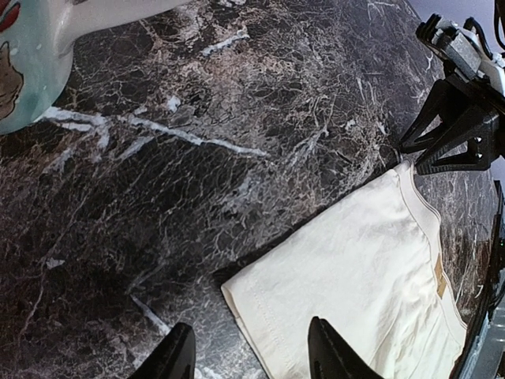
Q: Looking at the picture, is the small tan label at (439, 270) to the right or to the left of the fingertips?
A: right
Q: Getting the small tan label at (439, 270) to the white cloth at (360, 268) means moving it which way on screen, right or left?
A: left
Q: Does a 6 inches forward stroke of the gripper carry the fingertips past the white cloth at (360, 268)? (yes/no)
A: yes
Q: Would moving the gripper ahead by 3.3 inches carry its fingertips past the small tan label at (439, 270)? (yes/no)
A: no
